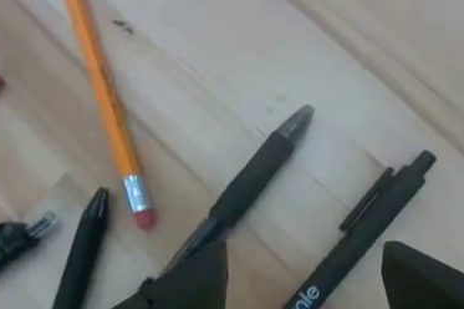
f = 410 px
1. Work out how far left or right the black pen at pixel (330, 275) is from the claw.
right 0.4 inches
2. In the wrist cam view, is the black pen at pixel (330, 275) up or down from where the gripper points, and by how much?
down 0.9 inches
3. gripper pushed 0.5 inches where it points... still short of the black pen at pixel (330, 275)?
yep
